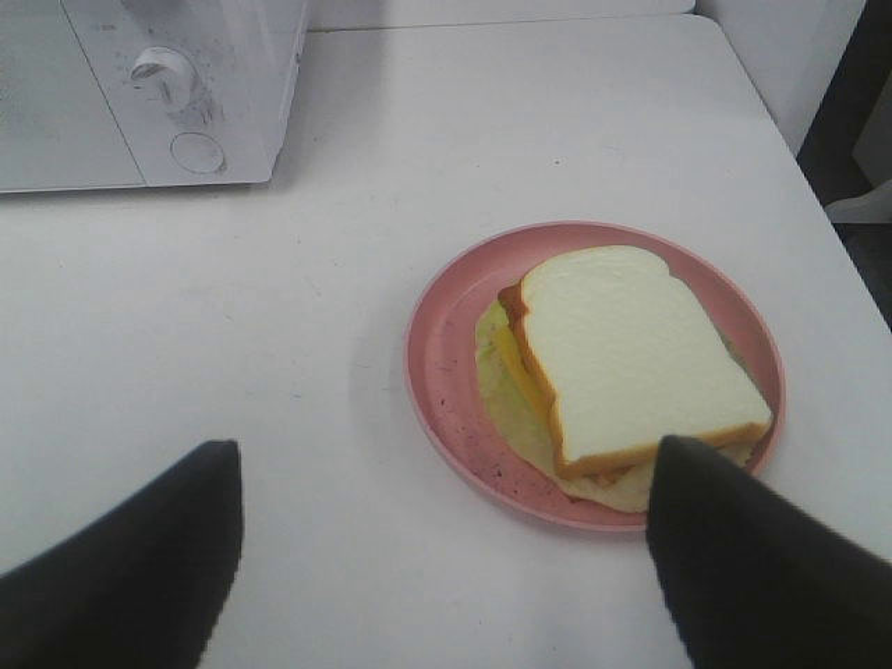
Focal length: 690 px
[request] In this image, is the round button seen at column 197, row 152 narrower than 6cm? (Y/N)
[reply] Y
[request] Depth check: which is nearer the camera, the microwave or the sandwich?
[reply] the sandwich
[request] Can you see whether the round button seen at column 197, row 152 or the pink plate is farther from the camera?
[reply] the round button
